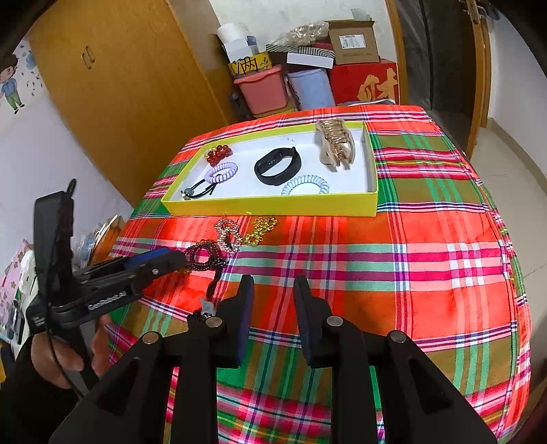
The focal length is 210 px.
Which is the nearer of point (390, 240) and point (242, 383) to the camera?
point (242, 383)

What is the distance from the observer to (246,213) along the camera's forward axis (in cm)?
24.3

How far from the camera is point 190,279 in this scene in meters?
0.21

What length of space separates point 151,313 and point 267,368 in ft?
0.49

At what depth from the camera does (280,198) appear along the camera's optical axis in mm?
206

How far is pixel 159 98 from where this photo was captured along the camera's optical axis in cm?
60.8

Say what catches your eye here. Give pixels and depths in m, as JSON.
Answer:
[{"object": "wooden wardrobe", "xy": [136, 85], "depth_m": 0.539}, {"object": "plaid tablecloth", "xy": [427, 259], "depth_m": 0.147}]

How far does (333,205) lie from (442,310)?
14.1 cm

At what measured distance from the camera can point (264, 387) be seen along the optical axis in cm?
12.8

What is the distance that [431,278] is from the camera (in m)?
0.14

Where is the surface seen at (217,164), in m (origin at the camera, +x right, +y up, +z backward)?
(-0.097, 0.115, -0.351)

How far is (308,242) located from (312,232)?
0.48 inches

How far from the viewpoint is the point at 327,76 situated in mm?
795

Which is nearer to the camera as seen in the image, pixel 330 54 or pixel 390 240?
pixel 390 240

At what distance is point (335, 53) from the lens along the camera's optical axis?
0.72m

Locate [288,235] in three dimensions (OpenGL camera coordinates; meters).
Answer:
(0.016, -0.007, -0.212)

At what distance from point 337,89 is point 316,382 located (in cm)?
115.6

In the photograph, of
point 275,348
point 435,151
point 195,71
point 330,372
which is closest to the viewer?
point 330,372
